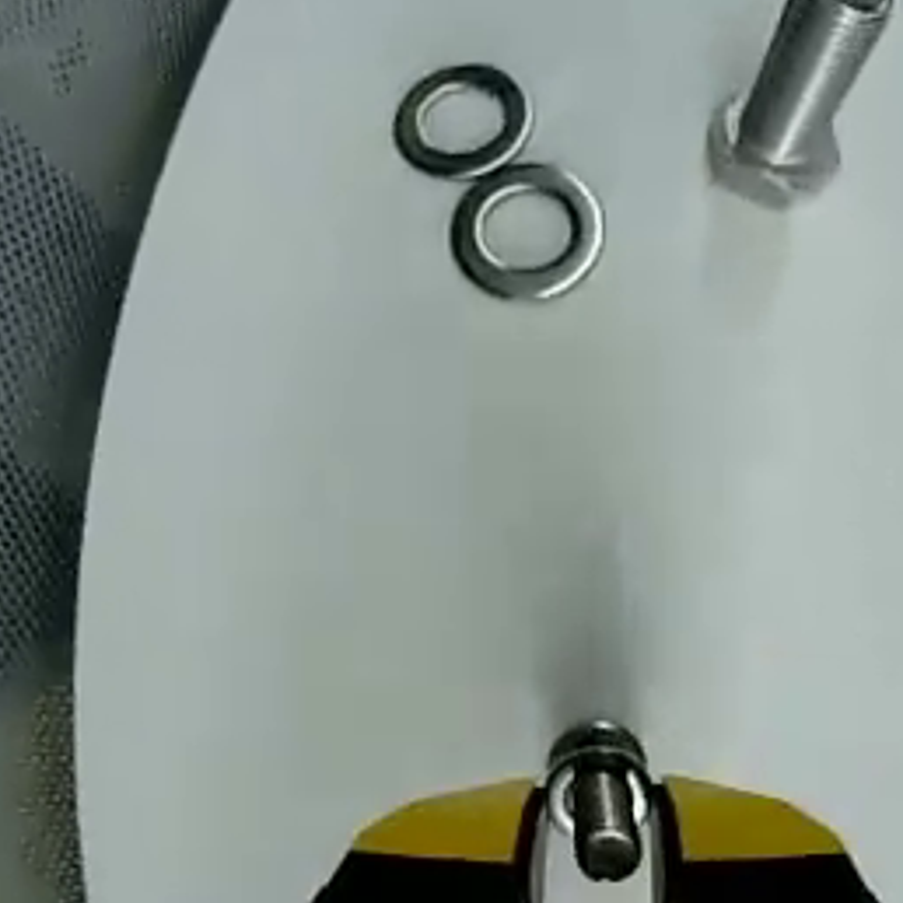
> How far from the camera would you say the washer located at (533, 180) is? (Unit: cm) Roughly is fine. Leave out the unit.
17
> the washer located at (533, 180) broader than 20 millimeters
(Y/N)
Y
